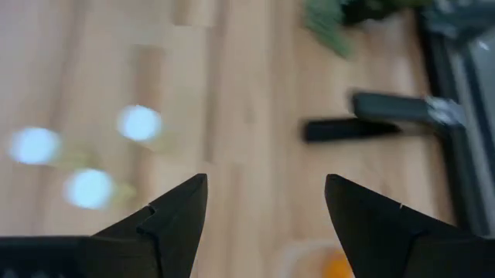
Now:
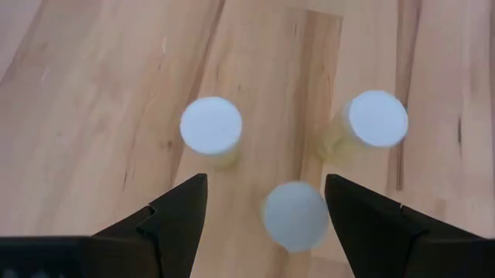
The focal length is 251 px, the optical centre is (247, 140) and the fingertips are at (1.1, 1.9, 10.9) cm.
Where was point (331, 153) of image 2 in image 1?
[157, 146]
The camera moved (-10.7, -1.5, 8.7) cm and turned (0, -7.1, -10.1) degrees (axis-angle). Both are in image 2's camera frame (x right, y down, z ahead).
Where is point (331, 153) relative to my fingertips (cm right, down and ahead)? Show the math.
Match in image 1: (157, 146)
Lens distortion: small
With the camera's turn undone = (157, 146) rotated by (0, 7.1, 10.1) degrees = (191, 133)
Shift in x = 191 - 331 = -140 px
Pixels from centre = 191 - 247 = -56 px
Depth = (focal length · move right - pixels from centre · move ahead) / shift = (251 · (-10.7) - (-56) · 8.7) / (-140) = (-2685.7 - (-487.2)) / (-140) = -2198.5 / (-140) = 15.7 cm
Right of the camera = (x - centre x) · depth / focal length = (331 - 247) · 15.7 / 251 = 5.3 cm
Down from the camera = (y - centre y) · depth / focal length = (153 - 140) · 15.7 / 251 = 0.8 cm
Offset = (right, down, depth) - fingertips = (5.3, 0.8, 15.7) - (1.1, 1.9, 10.9) = (4.2, -1.1, 4.8) cm
Between the fingers? no
